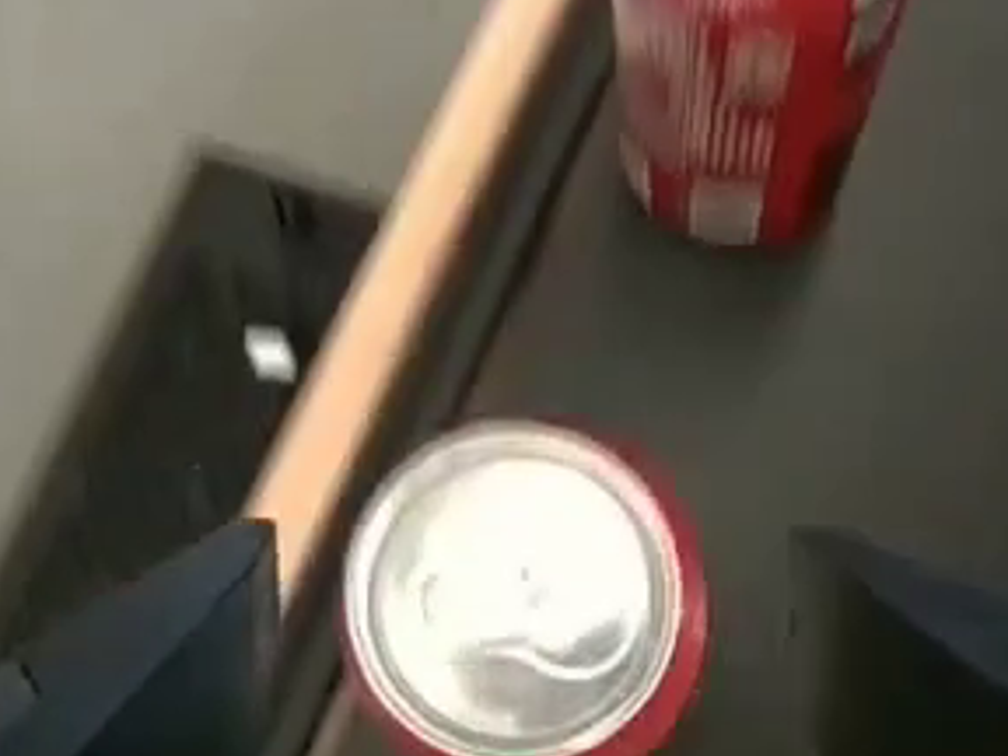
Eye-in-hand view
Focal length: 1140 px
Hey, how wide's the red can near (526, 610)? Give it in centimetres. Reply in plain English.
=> Measured across, the red can near (526, 610) comes to 6.6 cm.
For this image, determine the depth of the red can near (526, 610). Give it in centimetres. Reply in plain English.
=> From where the picture was taken, the red can near (526, 610) is about 19.5 cm away.
